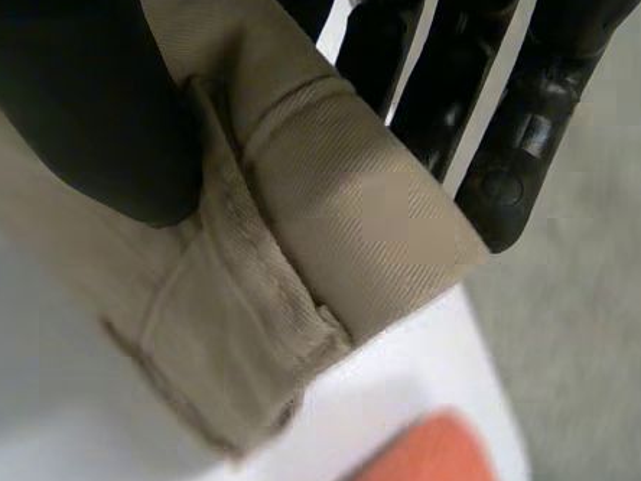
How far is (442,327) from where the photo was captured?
0.524 meters

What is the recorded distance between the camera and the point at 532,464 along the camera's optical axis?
0.607 metres

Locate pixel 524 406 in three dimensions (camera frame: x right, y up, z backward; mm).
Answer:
(216, -175, -603)

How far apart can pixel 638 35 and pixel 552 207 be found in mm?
171

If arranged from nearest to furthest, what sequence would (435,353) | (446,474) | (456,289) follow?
(446,474)
(435,353)
(456,289)

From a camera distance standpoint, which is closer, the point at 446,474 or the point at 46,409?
the point at 46,409

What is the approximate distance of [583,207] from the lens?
21.68 inches

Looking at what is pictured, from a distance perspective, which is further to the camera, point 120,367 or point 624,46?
point 624,46

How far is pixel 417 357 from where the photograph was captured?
0.457 metres

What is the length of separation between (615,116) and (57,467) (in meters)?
0.530

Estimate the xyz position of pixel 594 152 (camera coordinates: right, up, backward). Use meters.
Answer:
(0.259, 0.084, -0.540)

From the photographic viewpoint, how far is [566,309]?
1.872ft

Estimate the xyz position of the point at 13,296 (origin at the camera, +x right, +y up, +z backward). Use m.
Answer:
(-0.109, -0.020, -0.200)

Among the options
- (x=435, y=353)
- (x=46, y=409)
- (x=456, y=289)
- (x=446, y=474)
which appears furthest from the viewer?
(x=456, y=289)

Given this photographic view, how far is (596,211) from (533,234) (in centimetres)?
6.2

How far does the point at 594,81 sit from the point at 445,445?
1.228 ft

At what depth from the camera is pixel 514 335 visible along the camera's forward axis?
599 millimetres

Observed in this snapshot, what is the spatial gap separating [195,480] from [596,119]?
0.482 metres

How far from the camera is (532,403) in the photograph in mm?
600

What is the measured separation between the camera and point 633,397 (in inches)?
21.71

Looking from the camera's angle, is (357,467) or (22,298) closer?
(22,298)

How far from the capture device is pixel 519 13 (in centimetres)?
55.2

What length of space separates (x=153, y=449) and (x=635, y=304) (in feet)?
1.579
